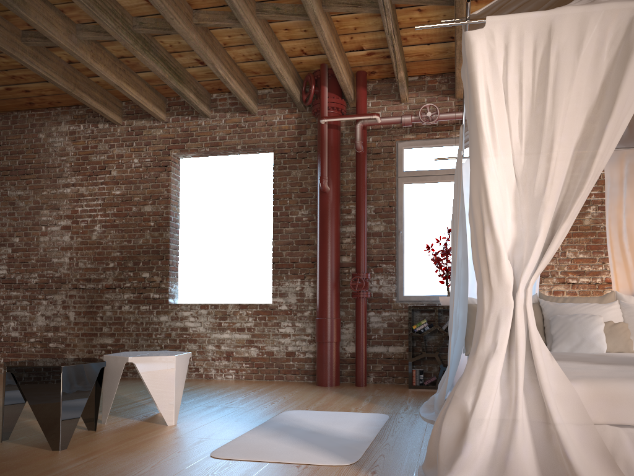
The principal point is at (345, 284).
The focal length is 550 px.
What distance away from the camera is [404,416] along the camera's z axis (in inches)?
163

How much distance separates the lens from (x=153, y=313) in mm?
6530

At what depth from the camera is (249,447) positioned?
3178 mm

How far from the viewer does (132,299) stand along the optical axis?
660 cm

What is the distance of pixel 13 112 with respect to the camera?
706 centimetres

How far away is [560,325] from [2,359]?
6633mm

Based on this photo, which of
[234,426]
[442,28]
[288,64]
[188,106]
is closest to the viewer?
[234,426]

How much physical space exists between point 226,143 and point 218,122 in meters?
0.28

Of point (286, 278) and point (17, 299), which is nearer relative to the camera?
point (286, 278)

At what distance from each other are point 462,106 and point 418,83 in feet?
1.80

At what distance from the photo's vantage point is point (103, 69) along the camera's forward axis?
5437mm

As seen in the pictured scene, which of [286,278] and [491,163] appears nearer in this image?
[491,163]

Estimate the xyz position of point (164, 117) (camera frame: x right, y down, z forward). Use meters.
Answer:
(-2.17, -2.02, 6.58)

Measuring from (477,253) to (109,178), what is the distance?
5.64 metres

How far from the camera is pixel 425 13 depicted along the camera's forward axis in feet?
15.9

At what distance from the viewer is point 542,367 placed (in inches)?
90.3

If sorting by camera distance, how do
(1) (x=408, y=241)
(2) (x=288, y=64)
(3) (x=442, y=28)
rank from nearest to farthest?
1. (3) (x=442, y=28)
2. (2) (x=288, y=64)
3. (1) (x=408, y=241)

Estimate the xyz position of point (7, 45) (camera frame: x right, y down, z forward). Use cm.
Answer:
(-310, -220, 501)

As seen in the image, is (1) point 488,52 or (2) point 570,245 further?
(2) point 570,245

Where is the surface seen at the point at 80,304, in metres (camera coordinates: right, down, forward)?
(-3.25, 0.23, 6.73)

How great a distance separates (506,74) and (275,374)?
451cm

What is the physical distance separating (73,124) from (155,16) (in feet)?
8.61

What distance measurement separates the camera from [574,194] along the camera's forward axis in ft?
7.56
